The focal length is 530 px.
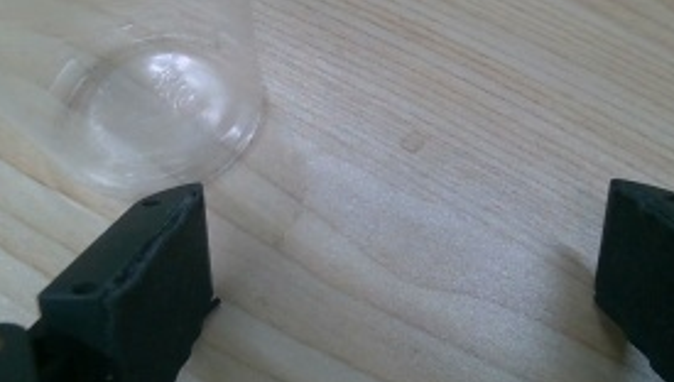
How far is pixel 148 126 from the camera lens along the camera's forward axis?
0.402ft

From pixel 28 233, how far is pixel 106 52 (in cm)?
5.0

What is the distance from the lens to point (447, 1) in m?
0.14

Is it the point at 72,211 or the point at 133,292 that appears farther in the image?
the point at 72,211

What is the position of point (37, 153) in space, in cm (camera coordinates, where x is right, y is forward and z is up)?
(-6.7, 12.1, 0.9)

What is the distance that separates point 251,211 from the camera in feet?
0.37

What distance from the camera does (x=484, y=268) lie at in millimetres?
104

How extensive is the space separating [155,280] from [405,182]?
0.197ft

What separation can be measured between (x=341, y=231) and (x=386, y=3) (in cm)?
6.6

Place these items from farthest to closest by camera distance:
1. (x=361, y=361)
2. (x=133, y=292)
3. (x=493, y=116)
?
1. (x=493, y=116)
2. (x=361, y=361)
3. (x=133, y=292)

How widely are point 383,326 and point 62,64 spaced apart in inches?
3.98

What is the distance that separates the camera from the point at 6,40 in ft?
0.45

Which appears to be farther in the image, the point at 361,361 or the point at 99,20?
the point at 99,20

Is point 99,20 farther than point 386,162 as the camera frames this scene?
Yes

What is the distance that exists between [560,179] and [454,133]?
2.5cm

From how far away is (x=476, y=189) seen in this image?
113 millimetres

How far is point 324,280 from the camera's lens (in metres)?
0.10

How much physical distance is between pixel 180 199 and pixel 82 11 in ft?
0.29

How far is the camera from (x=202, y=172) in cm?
11.6

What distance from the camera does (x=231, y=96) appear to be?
125mm

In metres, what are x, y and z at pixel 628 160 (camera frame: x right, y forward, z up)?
(0.064, 0.114, 0.007)

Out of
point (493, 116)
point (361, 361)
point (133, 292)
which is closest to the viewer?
point (133, 292)

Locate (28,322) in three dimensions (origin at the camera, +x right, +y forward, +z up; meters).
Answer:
(-0.058, 0.103, -0.025)
